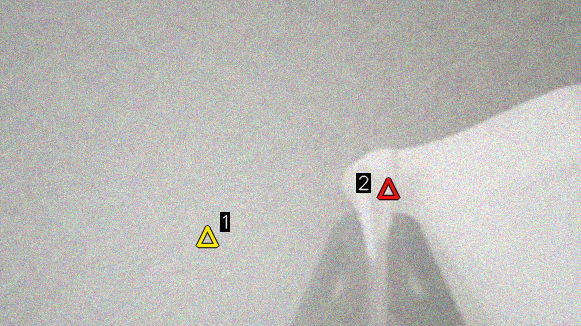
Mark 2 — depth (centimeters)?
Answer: 10.1
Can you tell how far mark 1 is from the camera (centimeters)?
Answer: 10.6
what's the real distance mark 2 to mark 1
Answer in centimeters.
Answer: 3.7
